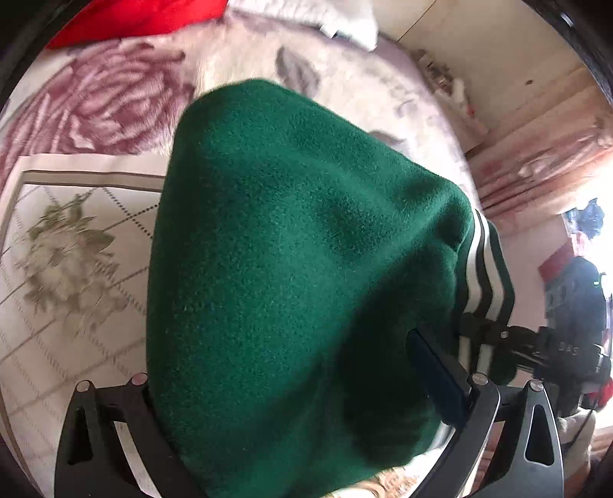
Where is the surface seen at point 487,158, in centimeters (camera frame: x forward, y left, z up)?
(99.3, -104.5, 60.5)

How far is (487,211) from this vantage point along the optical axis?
3.443ft

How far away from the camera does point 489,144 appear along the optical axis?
95.5cm

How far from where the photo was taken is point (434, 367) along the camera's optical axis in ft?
0.262

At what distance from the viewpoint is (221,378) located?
0.205ft

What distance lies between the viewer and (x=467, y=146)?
111.1cm

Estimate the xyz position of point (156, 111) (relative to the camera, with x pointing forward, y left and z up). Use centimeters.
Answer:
(18.3, 17.6, 17.2)

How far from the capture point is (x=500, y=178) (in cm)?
92.4

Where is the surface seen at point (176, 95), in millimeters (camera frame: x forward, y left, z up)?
(197, 164, 202)

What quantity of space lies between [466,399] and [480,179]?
4.898 ft

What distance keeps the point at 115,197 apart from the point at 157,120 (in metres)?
0.102

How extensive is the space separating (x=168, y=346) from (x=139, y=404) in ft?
0.088

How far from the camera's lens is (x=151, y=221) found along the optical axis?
16.5cm

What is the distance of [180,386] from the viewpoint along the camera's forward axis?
0.185ft

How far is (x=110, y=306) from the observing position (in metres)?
0.133

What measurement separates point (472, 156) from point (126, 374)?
5.523 feet
